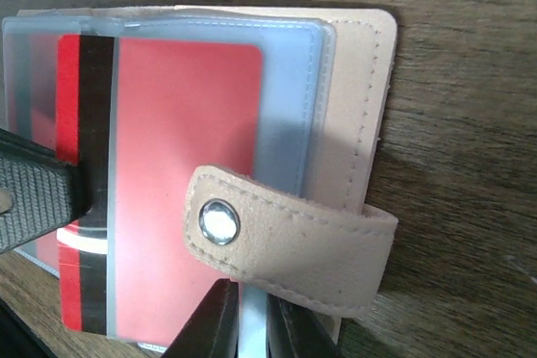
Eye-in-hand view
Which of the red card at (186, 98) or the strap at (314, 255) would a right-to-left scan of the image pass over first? The strap.
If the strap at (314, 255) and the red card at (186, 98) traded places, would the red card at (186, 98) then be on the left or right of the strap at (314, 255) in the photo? Right.
